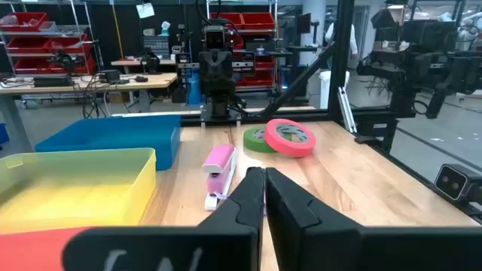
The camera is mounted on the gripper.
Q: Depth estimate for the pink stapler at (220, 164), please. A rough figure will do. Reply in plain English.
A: Somewhere near 342 mm.
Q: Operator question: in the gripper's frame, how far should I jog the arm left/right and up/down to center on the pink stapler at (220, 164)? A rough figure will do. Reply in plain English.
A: It's 43 mm to the left and 97 mm down.
